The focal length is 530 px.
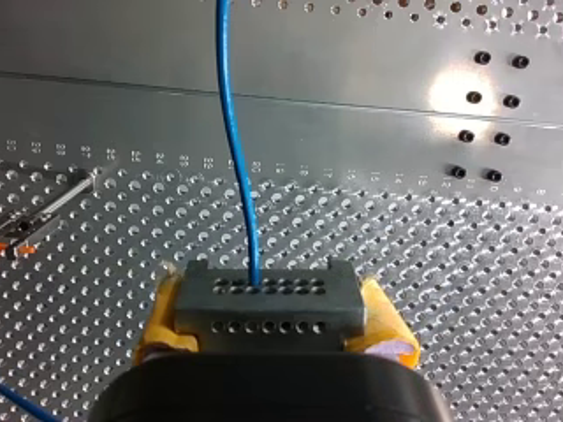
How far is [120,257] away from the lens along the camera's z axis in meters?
0.458

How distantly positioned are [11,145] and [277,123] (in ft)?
0.712

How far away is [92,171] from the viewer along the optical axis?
17.16 inches

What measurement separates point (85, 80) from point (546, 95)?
1.194 ft

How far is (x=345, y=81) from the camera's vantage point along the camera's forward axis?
0.423 metres

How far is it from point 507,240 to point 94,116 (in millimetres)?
364

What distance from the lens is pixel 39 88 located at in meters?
0.416

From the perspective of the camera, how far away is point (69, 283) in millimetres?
463

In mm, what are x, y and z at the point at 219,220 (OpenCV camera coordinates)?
(-54, 8, 452)

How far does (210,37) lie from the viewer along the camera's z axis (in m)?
0.410

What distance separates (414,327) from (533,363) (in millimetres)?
120

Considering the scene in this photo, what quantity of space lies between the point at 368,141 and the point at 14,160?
0.291 metres

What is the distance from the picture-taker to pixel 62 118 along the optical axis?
423 mm

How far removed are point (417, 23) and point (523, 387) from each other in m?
0.350

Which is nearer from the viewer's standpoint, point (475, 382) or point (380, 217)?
point (380, 217)

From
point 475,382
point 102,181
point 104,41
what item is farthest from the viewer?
point 475,382

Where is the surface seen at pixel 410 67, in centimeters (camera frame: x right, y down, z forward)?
(10.1, -11.2, 42.2)

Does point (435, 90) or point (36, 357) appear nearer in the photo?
point (435, 90)

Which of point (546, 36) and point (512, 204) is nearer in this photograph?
point (546, 36)

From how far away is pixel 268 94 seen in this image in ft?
1.390

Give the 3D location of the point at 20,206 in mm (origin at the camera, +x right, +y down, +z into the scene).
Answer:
(-221, -4, 441)

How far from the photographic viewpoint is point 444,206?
17.97 inches

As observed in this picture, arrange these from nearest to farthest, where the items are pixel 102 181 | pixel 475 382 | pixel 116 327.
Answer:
1. pixel 102 181
2. pixel 116 327
3. pixel 475 382
